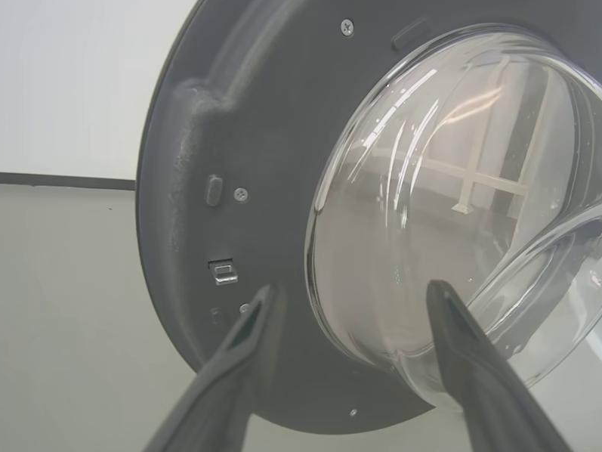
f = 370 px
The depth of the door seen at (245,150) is 18cm.
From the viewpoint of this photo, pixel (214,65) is 18cm away.
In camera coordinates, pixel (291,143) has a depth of 19cm.
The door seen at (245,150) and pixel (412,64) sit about 10cm from each other.
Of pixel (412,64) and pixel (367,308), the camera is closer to pixel (412,64).
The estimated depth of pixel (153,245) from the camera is 19cm.
